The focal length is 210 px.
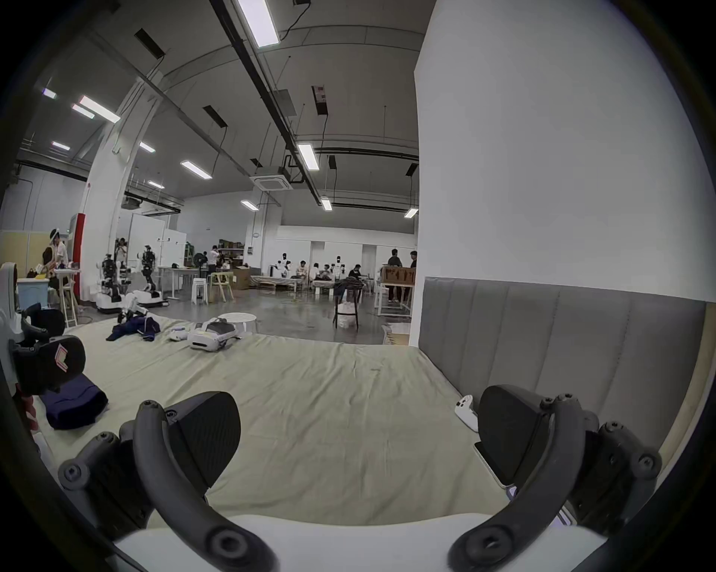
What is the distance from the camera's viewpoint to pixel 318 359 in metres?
0.841

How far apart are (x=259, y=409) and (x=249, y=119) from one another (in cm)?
708.8

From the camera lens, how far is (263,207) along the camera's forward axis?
753.4cm

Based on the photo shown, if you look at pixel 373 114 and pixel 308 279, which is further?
pixel 308 279

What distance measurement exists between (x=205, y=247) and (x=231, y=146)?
3997 mm

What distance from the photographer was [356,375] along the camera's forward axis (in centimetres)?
72.3

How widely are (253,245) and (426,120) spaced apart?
7.572 metres

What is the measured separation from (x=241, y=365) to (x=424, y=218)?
1.369m

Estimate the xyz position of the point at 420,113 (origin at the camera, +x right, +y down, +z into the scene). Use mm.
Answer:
(548, -1535, 1418)

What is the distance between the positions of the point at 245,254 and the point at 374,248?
487.8cm

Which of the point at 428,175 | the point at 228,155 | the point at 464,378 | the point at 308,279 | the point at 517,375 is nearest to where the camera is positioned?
the point at 517,375

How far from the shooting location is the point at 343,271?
7.453m

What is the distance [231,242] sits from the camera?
7.199 m

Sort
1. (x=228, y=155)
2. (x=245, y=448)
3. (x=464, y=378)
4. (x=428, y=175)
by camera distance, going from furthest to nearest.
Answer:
(x=228, y=155), (x=428, y=175), (x=464, y=378), (x=245, y=448)

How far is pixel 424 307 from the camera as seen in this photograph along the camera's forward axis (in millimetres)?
1031

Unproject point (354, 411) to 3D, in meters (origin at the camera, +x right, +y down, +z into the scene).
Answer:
(-0.010, 0.335, 0.506)

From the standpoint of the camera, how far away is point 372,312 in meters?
4.782

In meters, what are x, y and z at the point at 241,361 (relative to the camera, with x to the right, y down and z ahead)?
(-0.448, 0.287, 0.708)

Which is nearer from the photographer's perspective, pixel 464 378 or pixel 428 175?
pixel 464 378

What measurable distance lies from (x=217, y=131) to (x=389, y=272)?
22.538ft

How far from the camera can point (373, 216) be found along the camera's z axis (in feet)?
25.348

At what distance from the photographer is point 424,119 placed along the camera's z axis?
1.296 m
